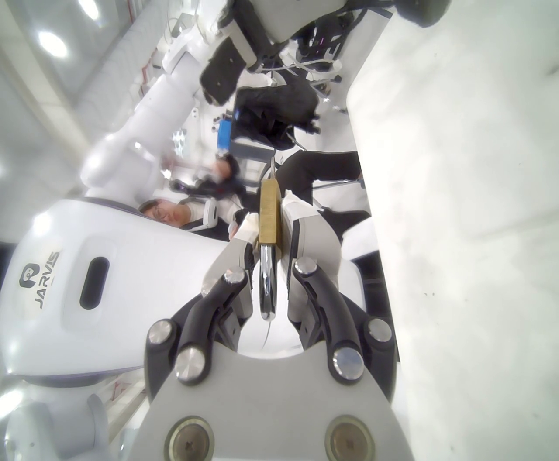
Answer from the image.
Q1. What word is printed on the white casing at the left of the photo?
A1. JARVIS

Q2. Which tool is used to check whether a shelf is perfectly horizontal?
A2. A spirit level

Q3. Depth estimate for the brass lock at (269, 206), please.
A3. 108 millimeters

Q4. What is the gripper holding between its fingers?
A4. It is holding a brass-coloured padlock, seen edge-on.

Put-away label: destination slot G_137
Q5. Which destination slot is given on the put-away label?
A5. G_137

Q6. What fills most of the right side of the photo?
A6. It is a broad, flat white surface that looks like a tabletop.

